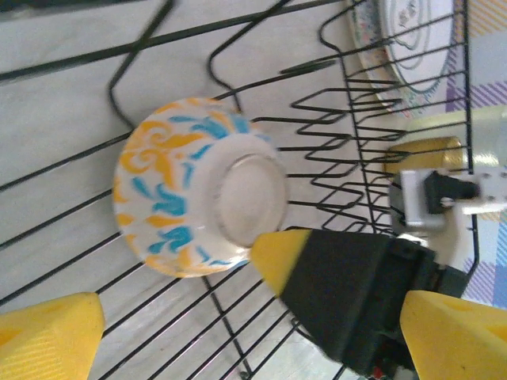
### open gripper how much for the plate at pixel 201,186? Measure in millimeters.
Roughly 102 millimeters.

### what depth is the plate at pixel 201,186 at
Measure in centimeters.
About 15.9 centimeters.

